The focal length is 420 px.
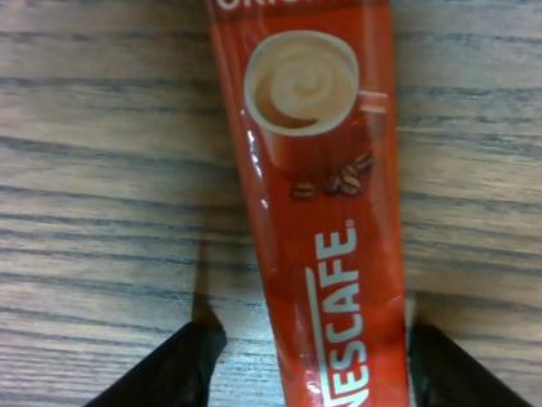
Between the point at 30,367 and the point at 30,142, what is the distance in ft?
0.188

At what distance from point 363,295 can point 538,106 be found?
49 millimetres

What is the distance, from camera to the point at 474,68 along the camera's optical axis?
0.072m

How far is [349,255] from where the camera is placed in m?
0.075

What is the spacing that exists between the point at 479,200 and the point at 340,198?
31 mm

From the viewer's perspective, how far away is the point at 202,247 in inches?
3.58

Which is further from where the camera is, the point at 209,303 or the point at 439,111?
the point at 209,303

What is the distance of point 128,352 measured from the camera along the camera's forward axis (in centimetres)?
10.4

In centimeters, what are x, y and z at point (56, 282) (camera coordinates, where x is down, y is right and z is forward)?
(1.8, -4.7, 9.8)

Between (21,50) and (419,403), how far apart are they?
104mm

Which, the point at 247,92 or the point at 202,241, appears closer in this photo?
the point at 247,92

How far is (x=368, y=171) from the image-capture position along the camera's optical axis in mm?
70

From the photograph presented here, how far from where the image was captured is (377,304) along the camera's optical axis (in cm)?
7.9

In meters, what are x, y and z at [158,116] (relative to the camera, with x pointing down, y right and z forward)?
(-0.017, -0.021, 0.081)

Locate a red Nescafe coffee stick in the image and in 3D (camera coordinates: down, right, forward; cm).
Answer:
(321,180), at (-0.4, 0.9, 7.0)

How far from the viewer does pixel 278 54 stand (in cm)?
6.4

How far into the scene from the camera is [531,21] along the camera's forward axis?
2.67 inches

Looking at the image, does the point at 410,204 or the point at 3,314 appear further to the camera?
the point at 3,314
